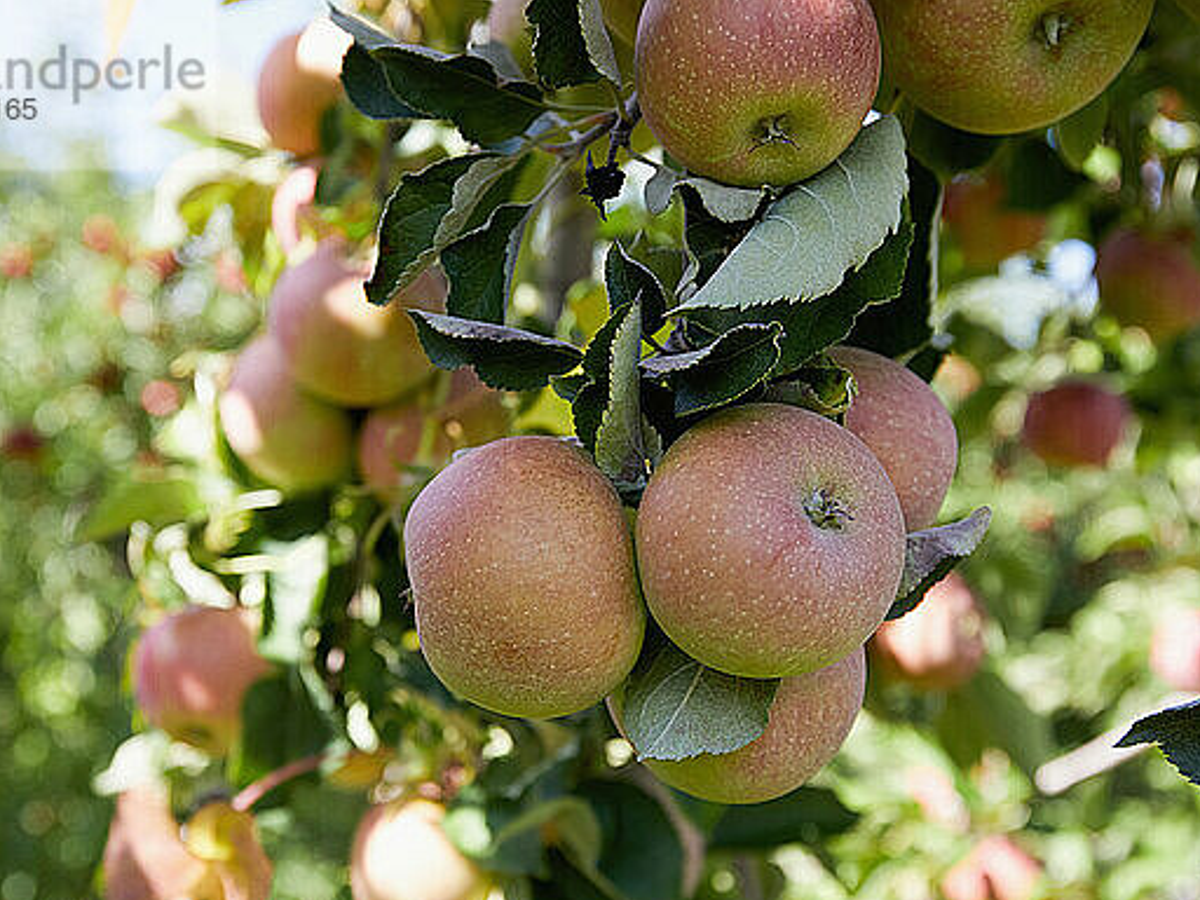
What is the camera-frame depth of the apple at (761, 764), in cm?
45.7
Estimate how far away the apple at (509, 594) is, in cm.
43.0
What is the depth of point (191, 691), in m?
0.961
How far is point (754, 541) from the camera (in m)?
0.412
